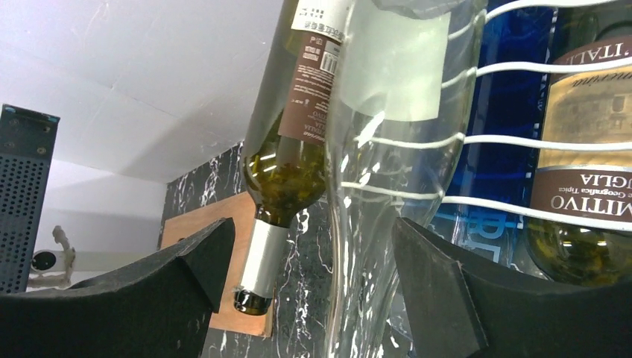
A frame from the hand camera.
Which side of the blue bottle at 494,168 do I put my fingers on to slide it closer to the gripper, right or left, in the camera view? Right
Sideways bump of the blue bottle at 494,168 with the gripper: leading edge is left or right, camera view? Right
